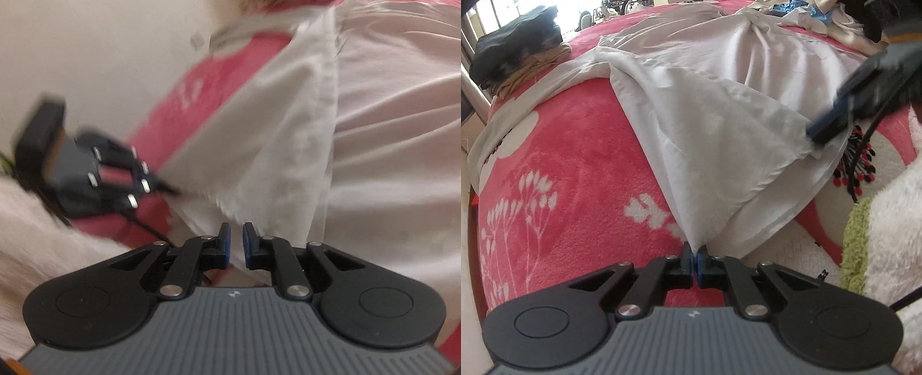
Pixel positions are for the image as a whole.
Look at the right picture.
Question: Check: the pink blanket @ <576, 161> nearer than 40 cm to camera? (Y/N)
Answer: Y.

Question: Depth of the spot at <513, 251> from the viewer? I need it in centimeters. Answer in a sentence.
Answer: It's about 15.5 cm away.

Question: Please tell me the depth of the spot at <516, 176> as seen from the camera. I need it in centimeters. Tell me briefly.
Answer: Estimated at 20.1 cm.

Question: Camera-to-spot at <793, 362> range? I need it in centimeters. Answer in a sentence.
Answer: I'd estimate 3.7 cm.

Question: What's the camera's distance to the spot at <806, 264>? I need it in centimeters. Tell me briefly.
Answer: Somewhere near 14.9 cm.

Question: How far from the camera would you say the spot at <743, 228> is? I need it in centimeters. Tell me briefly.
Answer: 15.6 cm, roughly.

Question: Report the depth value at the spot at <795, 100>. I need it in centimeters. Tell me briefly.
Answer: 22.6 cm from the camera.

